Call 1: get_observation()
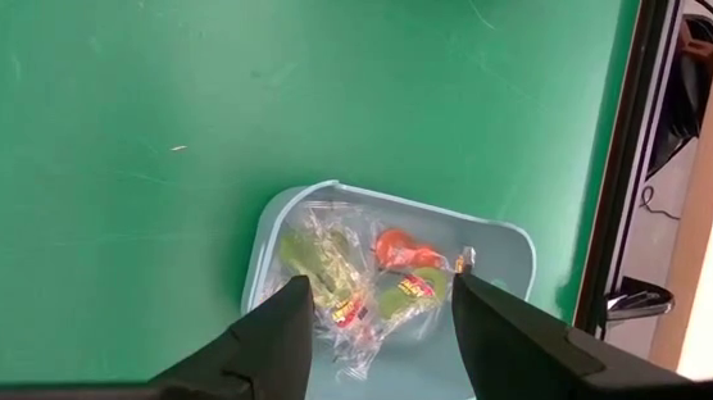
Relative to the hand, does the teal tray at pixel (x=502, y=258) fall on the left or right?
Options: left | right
right
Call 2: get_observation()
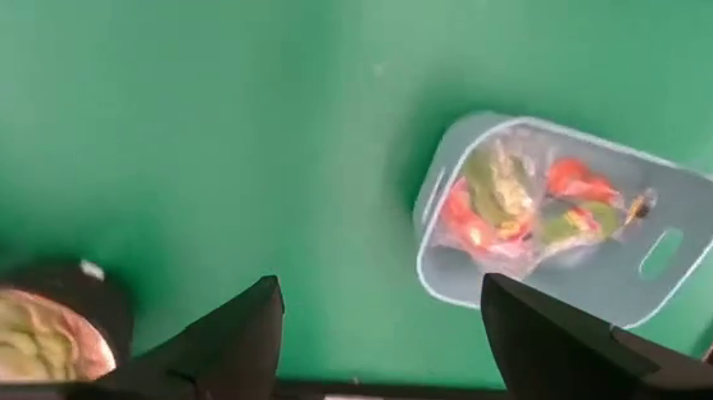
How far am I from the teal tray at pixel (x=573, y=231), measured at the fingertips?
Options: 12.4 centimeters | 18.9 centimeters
18.9 centimeters
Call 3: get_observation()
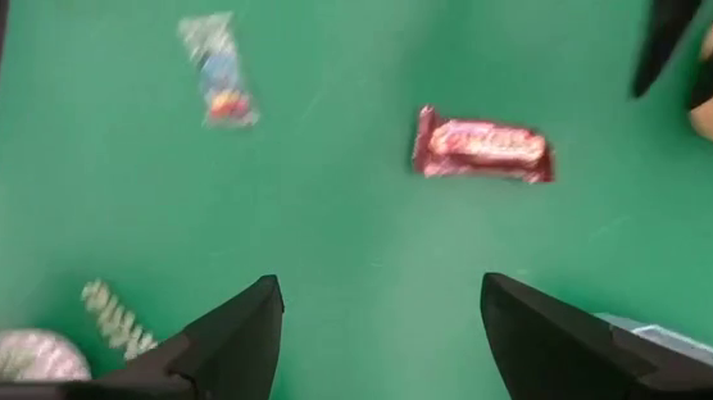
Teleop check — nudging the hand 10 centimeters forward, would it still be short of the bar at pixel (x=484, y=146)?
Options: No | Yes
Yes
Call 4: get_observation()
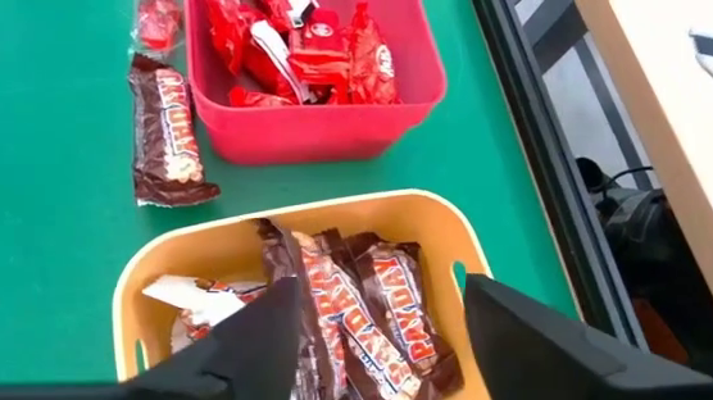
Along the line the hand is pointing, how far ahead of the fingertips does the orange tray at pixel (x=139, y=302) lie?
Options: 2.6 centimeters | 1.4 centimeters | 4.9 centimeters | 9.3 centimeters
4.9 centimeters
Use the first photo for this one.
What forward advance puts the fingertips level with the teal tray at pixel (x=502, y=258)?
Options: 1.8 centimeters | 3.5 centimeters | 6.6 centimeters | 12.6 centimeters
12.6 centimeters
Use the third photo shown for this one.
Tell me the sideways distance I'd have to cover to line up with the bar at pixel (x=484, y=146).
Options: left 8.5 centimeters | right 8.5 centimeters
right 8.5 centimeters
